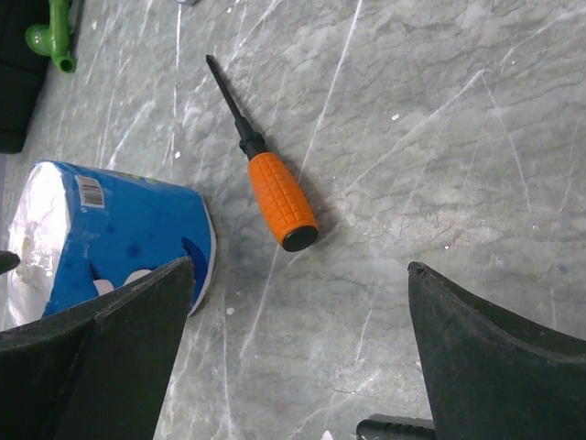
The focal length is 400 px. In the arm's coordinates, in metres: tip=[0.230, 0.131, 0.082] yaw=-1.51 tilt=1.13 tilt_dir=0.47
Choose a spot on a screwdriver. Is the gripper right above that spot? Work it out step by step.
Screwdriver: pixel (280, 196)
Spot straight below the gripper: (393, 266)
Offset right in the image ~ -0.056 m
Offset up in the image ~ 0.039 m
Image right, in the arm's axes = (cos(yaw), sin(yaw)) = (cos(-1.51), sin(-1.51)) = (0.061, -0.998)
Image up, in the arm's axes = (-sin(yaw), cos(yaw)) = (0.998, 0.061)
Move = offset right * image right + offset up * image up = -0.056 * (0.061, -0.998) + 0.039 * (0.998, 0.061) = (0.036, 0.058) m
Goal = tip + move = (0.230, 0.131) + (0.036, 0.058) = (0.266, 0.189) m
Length of the move = sqrt(0.036**2 + 0.058**2) = 0.068 m
Lined up (within 0.02 m)? 0.068 >= 0.02, so no
